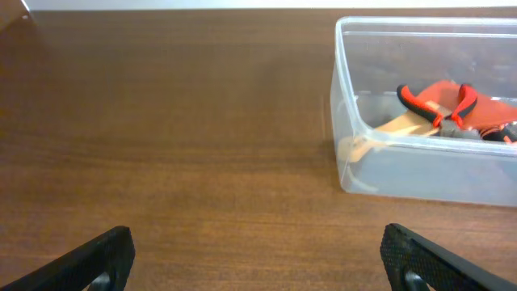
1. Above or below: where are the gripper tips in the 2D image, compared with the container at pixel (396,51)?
In the 2D image, the gripper tips are below the container at pixel (396,51).
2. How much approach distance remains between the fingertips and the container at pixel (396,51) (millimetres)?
About 259 mm, forward only.
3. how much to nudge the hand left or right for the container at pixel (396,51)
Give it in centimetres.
I'd say 16.4 cm to the right.
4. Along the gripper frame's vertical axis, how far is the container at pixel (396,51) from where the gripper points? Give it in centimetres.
Go 3.7 cm up.
